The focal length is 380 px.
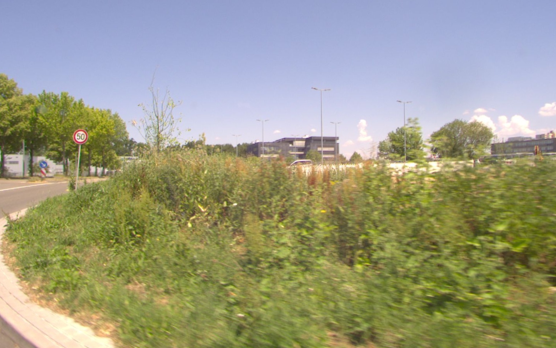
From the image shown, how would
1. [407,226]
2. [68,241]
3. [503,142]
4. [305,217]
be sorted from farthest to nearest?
[503,142], [68,241], [305,217], [407,226]

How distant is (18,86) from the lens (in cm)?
3895

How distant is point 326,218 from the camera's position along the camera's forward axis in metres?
5.71

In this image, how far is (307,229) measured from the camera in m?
5.65

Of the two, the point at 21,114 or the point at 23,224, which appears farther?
the point at 21,114

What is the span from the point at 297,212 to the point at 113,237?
9.80 ft

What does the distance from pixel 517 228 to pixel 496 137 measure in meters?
75.5

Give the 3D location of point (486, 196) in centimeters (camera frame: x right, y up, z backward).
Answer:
(273, -29, -501)

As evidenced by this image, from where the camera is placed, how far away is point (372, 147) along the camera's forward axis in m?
8.49

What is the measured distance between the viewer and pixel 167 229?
588cm

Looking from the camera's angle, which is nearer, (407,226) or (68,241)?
(407,226)

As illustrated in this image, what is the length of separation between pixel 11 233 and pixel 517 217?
8.82 meters

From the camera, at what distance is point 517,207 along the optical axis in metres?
4.57

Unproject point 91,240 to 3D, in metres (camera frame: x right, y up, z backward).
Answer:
(-3.20, -1.09, -6.60)

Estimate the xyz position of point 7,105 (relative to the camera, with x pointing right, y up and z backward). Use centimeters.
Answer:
(-2739, 669, -3868)

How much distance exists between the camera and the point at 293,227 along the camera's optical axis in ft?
20.8

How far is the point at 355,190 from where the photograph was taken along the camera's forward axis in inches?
218

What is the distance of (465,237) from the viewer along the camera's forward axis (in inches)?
196

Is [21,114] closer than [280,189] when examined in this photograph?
No

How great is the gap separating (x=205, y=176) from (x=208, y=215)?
0.94 metres

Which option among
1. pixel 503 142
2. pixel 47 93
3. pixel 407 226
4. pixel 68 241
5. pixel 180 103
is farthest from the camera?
pixel 503 142

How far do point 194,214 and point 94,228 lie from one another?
2171 mm

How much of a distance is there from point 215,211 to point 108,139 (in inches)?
2454
